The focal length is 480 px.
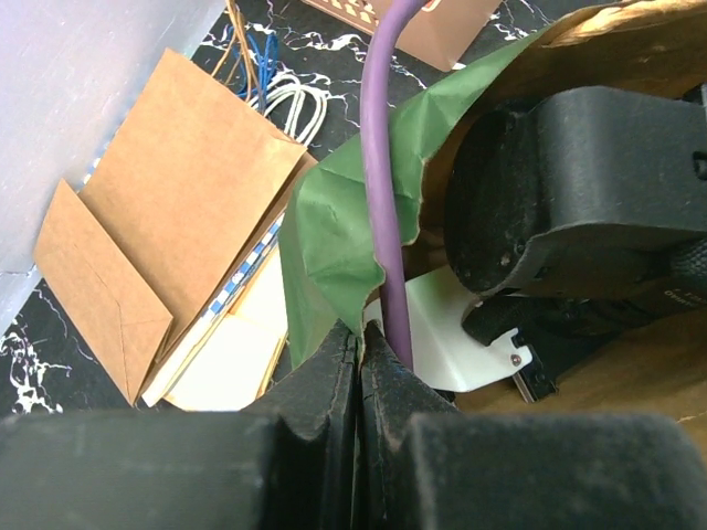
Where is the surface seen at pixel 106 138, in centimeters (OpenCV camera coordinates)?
(-29.8, -15.3, 58.3)

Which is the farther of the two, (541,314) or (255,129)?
(255,129)

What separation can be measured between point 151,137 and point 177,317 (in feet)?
0.696

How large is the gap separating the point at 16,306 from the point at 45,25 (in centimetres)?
33.3

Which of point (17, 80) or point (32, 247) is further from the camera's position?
point (32, 247)

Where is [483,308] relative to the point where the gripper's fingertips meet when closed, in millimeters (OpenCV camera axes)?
(57, 0, 63)

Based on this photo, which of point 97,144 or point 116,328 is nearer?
point 116,328

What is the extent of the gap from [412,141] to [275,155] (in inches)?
13.26

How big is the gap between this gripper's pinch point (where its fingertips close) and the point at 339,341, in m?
0.032

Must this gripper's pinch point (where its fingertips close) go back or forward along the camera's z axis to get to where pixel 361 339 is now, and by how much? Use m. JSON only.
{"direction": "back", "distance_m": 0.031}

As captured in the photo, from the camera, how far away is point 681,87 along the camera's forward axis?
16.9 cm

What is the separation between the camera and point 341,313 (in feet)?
0.416

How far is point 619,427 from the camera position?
32 millimetres

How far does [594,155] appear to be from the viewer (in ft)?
0.369

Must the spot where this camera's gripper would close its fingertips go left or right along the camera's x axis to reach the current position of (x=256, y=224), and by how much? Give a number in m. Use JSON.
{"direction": "left", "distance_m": 0.090}

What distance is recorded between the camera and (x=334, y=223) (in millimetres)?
134

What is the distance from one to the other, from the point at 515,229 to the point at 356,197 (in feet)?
0.144

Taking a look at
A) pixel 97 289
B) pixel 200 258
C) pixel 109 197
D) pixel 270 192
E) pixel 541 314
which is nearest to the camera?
pixel 541 314

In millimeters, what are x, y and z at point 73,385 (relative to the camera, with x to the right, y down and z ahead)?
(-317, 137, 543)

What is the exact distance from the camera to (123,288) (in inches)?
18.94

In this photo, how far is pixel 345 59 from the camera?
0.509 meters

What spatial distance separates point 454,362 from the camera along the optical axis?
0.685 ft

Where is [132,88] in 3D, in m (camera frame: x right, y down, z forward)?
(-0.263, -0.210, 0.574)

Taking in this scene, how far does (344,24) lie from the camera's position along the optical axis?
0.518 meters

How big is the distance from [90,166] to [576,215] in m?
0.613

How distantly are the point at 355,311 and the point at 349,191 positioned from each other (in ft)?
0.112

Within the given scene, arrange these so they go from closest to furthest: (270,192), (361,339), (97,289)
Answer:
1. (361,339)
2. (270,192)
3. (97,289)
